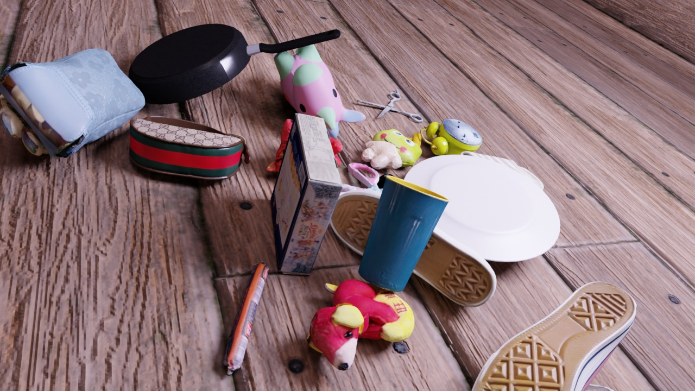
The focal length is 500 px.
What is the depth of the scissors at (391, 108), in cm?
103.6
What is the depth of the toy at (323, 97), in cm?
88.0
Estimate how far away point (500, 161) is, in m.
0.837
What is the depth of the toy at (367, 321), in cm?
54.9
